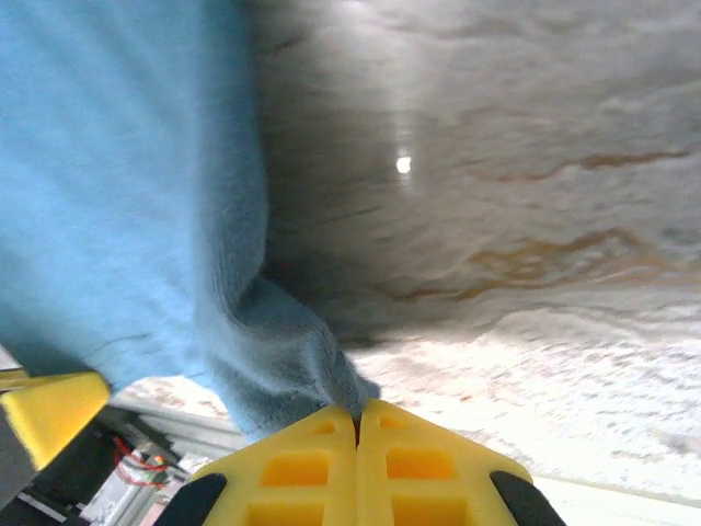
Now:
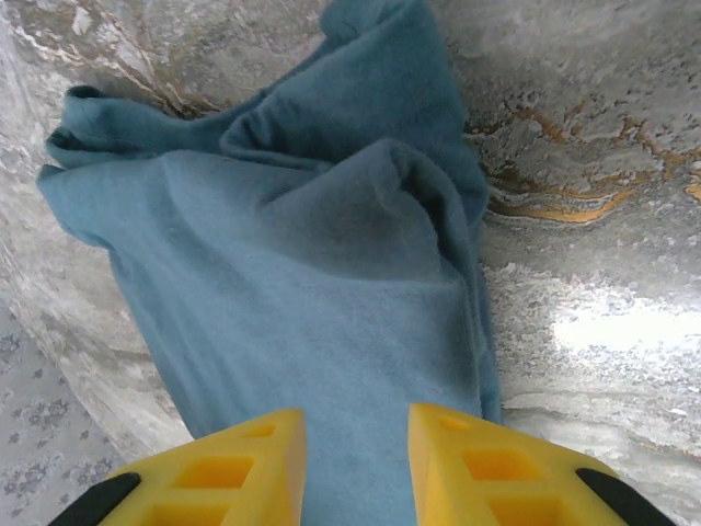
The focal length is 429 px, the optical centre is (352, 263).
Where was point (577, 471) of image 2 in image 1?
on the gripper
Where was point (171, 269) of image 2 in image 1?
out of view
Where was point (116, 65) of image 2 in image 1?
out of view
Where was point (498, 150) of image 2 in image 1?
moved
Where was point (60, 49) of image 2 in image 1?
out of view
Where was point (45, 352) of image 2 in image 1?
out of view
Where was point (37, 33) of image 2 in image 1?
out of view
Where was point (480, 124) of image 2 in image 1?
moved
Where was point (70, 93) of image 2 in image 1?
out of view
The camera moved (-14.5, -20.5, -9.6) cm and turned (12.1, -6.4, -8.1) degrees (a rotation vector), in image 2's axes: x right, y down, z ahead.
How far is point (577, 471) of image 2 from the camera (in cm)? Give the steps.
In image 1: it moves with the camera, so can't triangulate
Estimated depth: about 6.2 cm
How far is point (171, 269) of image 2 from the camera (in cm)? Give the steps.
In image 1: out of view, so can't triangulate
Estimated depth: about 17.4 cm
